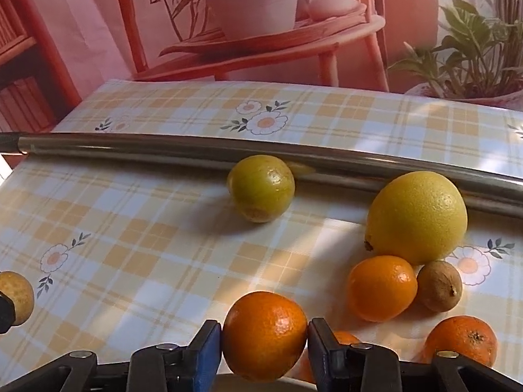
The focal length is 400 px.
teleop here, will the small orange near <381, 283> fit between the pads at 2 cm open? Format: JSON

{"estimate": false}

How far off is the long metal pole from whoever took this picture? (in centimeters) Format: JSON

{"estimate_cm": 22.7}

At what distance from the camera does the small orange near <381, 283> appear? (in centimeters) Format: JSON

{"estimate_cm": 20.0}

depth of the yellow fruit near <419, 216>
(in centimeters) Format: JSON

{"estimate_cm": 20.3}

